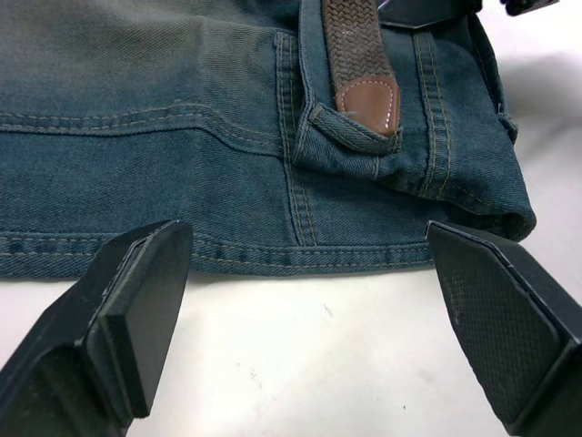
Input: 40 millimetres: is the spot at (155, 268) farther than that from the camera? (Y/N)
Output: Y
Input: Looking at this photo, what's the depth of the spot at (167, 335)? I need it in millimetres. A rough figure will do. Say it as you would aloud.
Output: eighty millimetres
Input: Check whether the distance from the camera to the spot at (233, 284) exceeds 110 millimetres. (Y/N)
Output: Y
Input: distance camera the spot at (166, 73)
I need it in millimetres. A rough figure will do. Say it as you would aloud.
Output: one hundred sixty-three millimetres
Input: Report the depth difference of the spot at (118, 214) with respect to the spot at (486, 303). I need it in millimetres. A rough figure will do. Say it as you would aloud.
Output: sixty millimetres
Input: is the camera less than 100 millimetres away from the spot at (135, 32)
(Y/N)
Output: N
